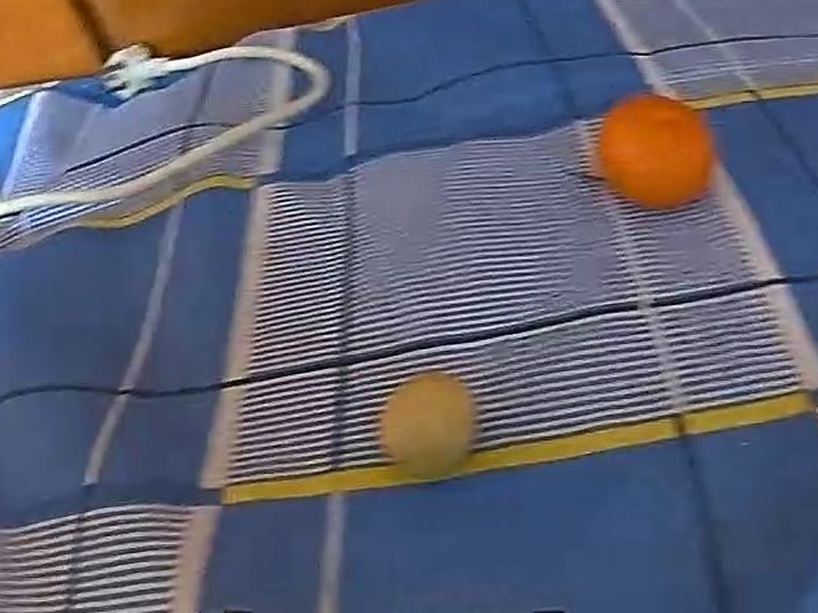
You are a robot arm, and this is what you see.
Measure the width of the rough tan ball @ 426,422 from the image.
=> The rough tan ball @ 426,422 is approximately 2.5 centimetres in width.
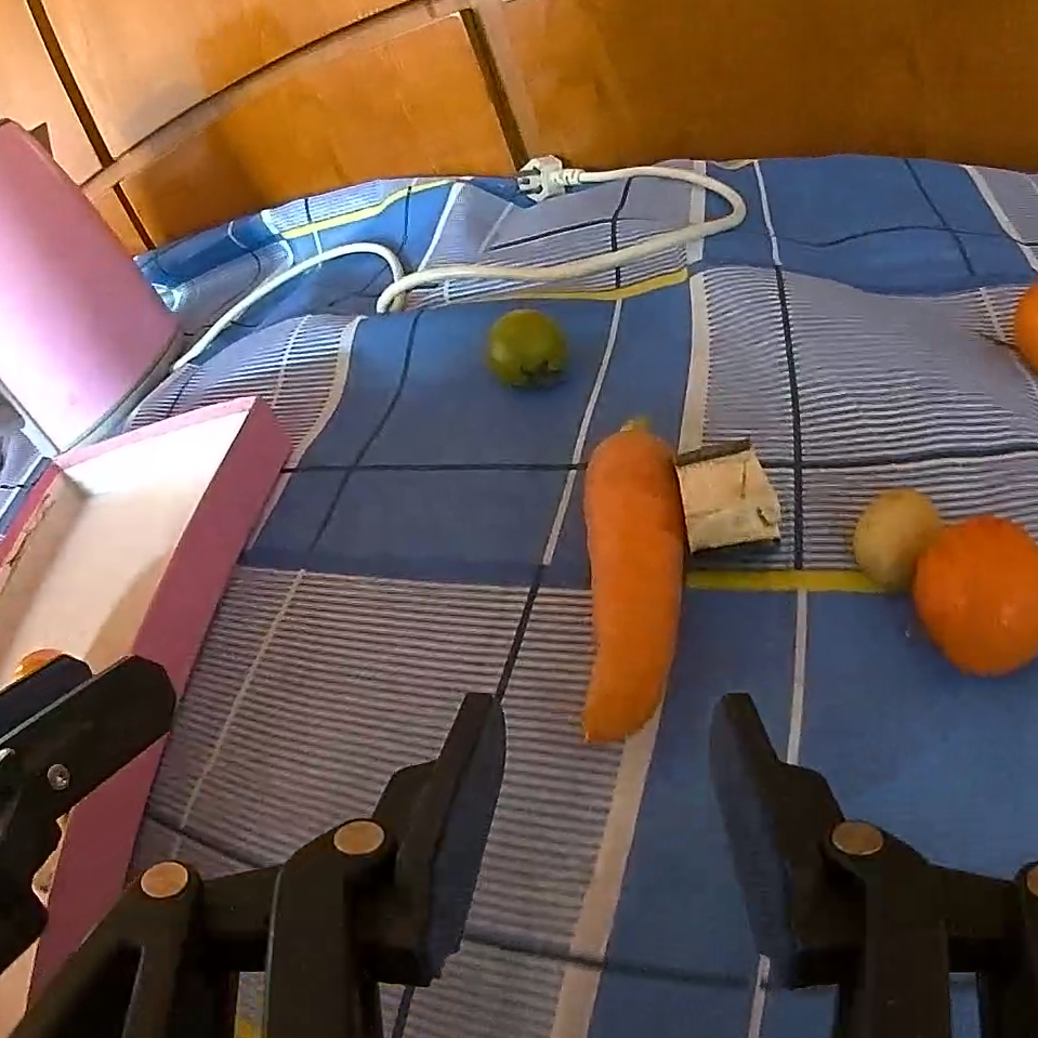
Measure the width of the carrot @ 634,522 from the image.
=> The carrot @ 634,522 is approximately 2.4 centimetres in width.
